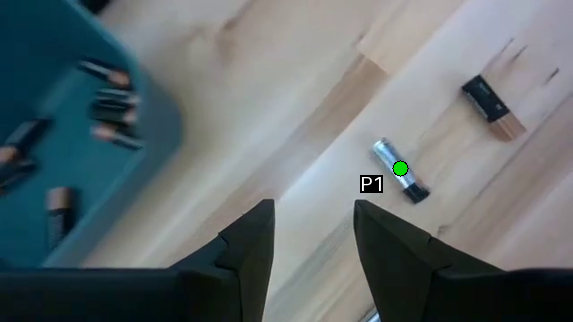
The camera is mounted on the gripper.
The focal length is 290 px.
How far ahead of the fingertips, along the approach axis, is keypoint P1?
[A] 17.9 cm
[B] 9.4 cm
[B] 9.4 cm
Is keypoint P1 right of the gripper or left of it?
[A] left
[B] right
[B] right
